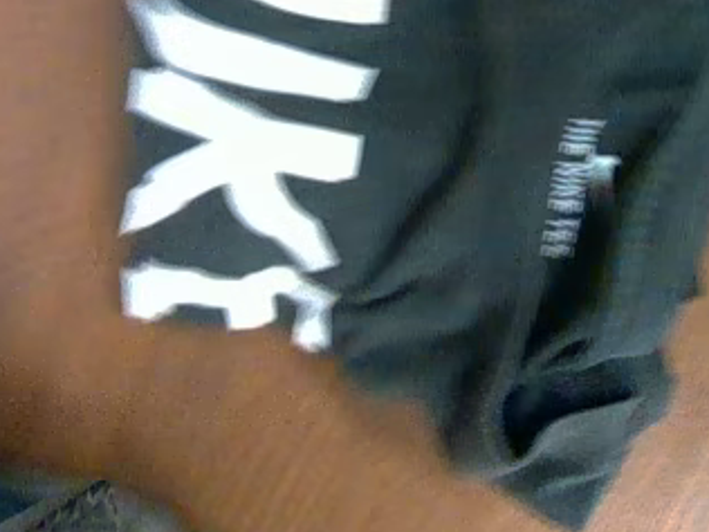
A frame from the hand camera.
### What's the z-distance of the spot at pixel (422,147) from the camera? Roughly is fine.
roughly 23 centimetres

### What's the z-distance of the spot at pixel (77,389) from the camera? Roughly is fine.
roughly 38 centimetres

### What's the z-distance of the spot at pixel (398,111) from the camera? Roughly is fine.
roughly 23 centimetres

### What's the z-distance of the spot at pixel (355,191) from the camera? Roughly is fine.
roughly 24 centimetres

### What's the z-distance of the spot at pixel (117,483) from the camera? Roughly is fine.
roughly 38 centimetres

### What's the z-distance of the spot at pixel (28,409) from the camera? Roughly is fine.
roughly 39 centimetres

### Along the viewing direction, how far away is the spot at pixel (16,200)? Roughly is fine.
roughly 37 centimetres

